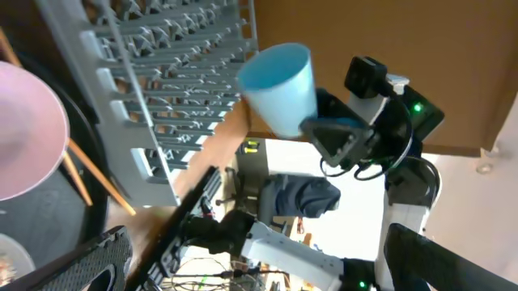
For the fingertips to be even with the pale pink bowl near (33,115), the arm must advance 0.18 metres.
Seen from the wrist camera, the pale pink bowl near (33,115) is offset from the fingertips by 0.23 metres to the left.
